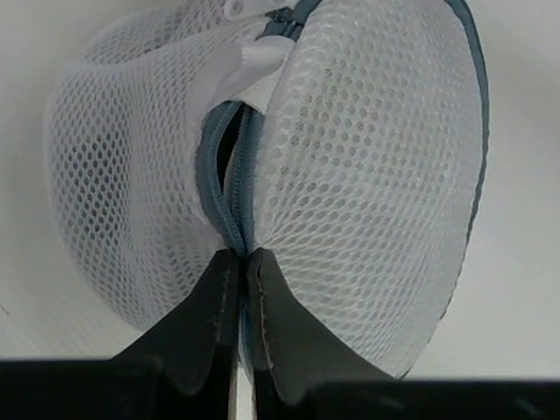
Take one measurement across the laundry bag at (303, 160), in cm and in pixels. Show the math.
Actual span ≈ 16.1 cm
Opposite edges: (118, 312), (473, 23)
Span in the image = √((473 - 118)² + (312 - 23)²) = 458 px
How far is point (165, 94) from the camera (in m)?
0.170
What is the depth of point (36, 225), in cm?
29.0
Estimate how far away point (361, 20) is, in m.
0.160
